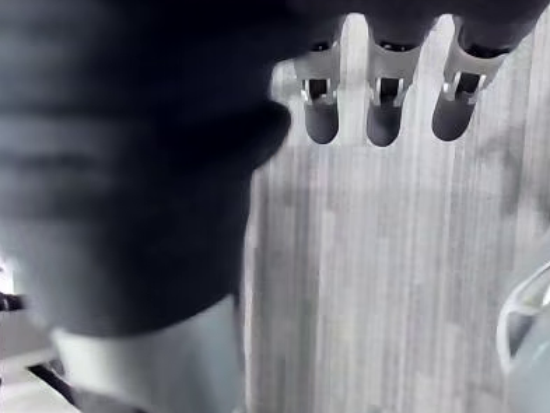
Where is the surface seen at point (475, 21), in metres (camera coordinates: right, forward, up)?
(0.040, 0.081, 0.037)

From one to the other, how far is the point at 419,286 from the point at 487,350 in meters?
0.14

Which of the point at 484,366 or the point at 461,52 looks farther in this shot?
the point at 484,366

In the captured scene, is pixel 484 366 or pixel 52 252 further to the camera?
pixel 484 366

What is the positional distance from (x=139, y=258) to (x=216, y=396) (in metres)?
0.03

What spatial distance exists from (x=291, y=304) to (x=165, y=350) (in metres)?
0.80

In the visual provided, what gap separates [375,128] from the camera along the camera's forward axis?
0.19 m

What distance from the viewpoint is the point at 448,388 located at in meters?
0.63

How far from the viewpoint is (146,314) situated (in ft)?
0.23

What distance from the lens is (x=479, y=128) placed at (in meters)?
0.61

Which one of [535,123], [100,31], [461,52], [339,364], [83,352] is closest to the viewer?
[100,31]

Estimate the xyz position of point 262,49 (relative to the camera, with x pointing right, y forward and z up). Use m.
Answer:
(-0.002, 0.059, 0.021)

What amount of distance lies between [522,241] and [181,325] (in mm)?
618

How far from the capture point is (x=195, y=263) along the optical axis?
0.07m

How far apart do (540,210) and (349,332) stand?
384mm

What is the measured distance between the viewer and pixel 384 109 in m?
0.16

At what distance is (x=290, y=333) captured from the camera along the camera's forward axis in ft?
2.80

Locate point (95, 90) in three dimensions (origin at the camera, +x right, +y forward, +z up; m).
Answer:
(-0.021, 0.052, 0.013)

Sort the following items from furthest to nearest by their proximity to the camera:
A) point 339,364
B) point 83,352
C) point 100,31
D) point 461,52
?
point 339,364
point 461,52
point 83,352
point 100,31

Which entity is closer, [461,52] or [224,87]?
[224,87]

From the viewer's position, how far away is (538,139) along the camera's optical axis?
556 mm

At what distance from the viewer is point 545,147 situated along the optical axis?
1.807ft
